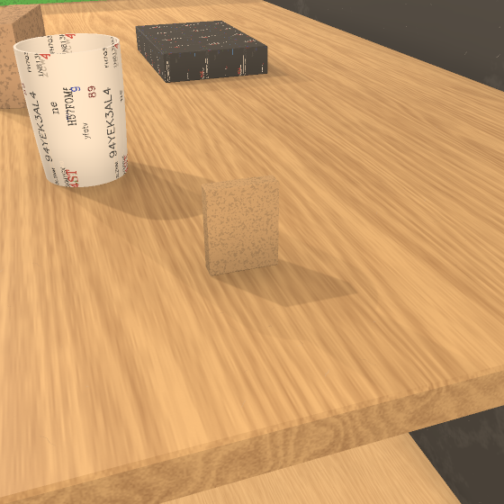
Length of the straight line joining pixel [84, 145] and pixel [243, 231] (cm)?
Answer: 18.7
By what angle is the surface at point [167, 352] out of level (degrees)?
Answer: 0
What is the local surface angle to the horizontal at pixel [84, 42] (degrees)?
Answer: 89
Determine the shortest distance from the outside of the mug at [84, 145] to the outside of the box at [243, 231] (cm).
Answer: 16.3
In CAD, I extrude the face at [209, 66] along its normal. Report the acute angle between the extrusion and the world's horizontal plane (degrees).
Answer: 0
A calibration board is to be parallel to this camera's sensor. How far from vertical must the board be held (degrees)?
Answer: 30
